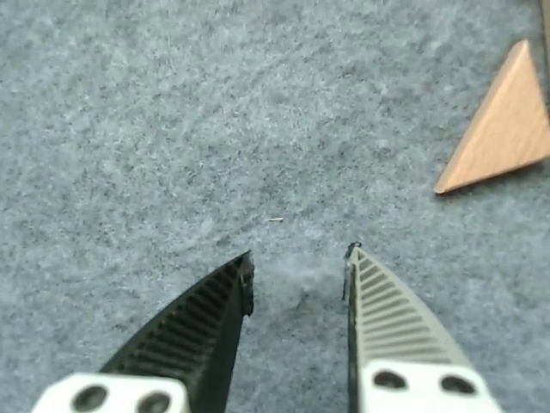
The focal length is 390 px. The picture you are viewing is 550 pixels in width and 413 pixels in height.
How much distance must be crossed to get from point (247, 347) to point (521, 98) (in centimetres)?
11.8

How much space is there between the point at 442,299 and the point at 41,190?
0.147m

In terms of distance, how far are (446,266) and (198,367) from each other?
0.086 meters

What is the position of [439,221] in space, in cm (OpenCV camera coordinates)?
(5.3, 0.5, 12.5)

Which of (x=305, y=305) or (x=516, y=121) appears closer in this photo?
(x=516, y=121)

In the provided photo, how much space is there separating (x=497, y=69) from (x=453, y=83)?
13mm

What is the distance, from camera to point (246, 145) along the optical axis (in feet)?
0.430

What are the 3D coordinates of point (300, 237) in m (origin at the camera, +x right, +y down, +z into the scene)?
(0.009, 0.011, 0.133)

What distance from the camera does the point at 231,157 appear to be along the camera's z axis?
0.434 ft

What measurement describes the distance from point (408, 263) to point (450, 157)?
0.120 ft

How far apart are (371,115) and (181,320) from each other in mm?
83

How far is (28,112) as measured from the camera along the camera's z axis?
5.59 inches

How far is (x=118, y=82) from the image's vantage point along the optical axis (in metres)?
0.135

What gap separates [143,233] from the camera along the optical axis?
0.141 meters

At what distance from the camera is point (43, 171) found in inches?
5.66

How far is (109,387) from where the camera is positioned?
6.9 centimetres

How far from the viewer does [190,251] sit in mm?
139

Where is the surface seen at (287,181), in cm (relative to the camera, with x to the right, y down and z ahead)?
(0.4, -0.8, 13.1)

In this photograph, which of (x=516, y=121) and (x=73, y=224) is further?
(x=73, y=224)

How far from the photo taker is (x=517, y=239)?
4.81 inches
